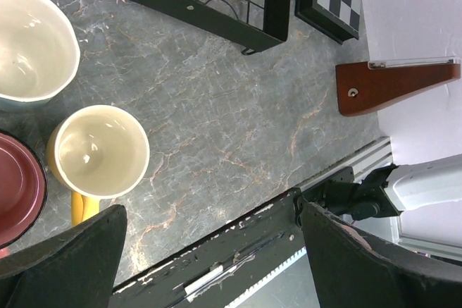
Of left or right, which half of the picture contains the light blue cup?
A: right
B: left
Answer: B
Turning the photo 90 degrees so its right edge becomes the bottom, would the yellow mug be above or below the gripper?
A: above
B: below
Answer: A
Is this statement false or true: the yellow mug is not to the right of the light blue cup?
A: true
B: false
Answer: B
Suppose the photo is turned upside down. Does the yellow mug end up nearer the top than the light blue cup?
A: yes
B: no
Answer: A
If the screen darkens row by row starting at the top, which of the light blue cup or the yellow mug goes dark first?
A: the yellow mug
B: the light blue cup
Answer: B
